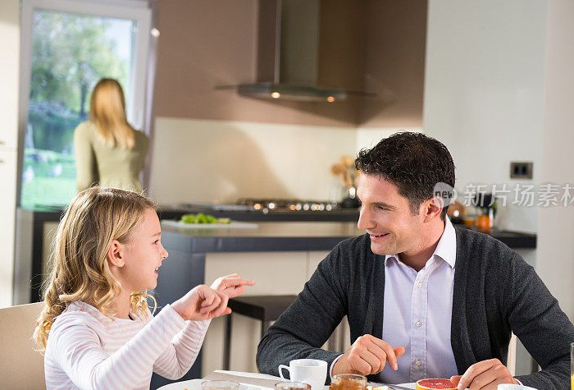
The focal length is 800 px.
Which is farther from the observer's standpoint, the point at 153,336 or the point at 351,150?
the point at 351,150

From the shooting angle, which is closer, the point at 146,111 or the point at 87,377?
the point at 87,377

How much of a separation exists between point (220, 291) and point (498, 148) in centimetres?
271

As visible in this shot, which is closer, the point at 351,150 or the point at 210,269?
the point at 210,269

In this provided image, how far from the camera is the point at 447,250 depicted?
1.85m

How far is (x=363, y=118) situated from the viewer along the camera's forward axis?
619 centimetres

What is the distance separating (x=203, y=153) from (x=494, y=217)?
90.8 inches

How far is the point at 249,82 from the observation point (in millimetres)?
5758

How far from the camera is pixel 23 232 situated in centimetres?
456

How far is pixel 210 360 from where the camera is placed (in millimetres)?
3160

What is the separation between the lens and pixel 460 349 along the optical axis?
182 centimetres

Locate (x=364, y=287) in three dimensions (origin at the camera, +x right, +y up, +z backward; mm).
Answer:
(188, -225, -1932)

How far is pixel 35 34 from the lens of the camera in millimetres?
5063

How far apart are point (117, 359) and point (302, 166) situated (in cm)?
467

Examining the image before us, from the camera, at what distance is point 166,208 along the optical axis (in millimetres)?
4926

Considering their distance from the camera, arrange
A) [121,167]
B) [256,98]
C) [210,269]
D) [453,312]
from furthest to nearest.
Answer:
[256,98] → [121,167] → [210,269] → [453,312]

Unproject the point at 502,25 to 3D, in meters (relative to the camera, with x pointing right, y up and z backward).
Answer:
(1.04, 0.82, -3.87)

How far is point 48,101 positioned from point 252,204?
1.48 m

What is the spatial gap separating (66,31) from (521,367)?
3444 mm

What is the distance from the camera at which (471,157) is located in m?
4.08

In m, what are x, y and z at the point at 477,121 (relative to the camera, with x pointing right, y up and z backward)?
(0.97, 0.37, -4.05)

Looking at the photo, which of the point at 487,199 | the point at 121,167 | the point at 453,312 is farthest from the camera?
the point at 121,167

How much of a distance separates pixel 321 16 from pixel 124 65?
1.56 metres
